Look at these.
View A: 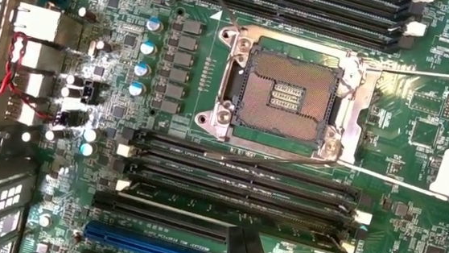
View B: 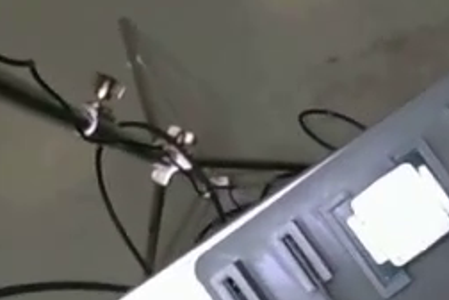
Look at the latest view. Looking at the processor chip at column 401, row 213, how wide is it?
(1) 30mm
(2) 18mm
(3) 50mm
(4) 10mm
(3)
